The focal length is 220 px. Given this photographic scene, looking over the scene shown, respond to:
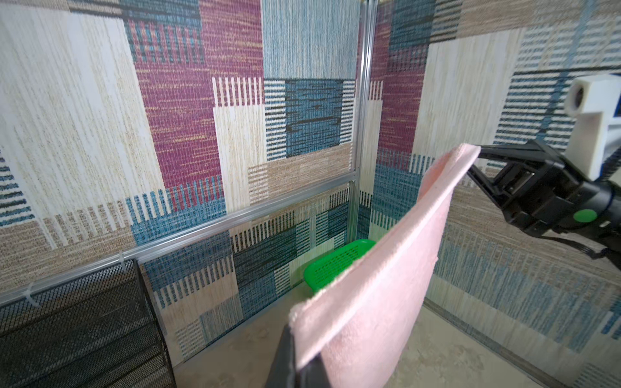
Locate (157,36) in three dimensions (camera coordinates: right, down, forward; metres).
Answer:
(-0.263, -0.264, 0.406)

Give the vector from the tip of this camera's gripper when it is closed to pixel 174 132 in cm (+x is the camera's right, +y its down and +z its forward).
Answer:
(-26.8, -16.2, 38.0)

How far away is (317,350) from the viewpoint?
0.07 meters

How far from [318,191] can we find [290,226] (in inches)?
6.31

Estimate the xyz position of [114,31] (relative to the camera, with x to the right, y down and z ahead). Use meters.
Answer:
(-0.313, -0.249, 0.370)

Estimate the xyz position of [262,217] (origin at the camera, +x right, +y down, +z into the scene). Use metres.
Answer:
(-0.118, 0.093, 0.712)

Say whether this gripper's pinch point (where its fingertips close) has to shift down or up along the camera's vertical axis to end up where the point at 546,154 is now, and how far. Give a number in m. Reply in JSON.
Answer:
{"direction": "up", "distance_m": 0.084}

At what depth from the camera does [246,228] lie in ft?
2.25

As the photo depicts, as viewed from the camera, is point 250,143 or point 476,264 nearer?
point 250,143

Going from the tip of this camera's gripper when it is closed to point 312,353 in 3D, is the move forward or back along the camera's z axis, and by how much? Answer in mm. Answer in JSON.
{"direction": "back", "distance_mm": 25}

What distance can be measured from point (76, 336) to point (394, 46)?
1087 mm

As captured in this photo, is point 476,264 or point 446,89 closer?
point 446,89

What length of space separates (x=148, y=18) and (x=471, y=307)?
1110 mm

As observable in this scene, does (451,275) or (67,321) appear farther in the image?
(451,275)

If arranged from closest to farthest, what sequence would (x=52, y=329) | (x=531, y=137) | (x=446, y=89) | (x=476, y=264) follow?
(x=52, y=329), (x=531, y=137), (x=446, y=89), (x=476, y=264)

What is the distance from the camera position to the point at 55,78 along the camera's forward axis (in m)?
0.34

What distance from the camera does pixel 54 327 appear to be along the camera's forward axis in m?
0.43

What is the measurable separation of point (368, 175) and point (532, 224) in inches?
26.74

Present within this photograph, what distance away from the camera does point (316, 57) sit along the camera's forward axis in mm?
648

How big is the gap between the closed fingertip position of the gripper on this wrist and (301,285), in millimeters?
864

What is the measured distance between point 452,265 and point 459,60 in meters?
0.58

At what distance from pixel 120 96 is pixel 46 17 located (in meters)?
0.12

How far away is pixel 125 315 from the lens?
0.51 metres

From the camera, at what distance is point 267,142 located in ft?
2.07

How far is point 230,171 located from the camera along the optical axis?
0.59 m

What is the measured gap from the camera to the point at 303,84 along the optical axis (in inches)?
25.50

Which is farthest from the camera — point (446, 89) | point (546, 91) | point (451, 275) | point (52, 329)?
point (451, 275)
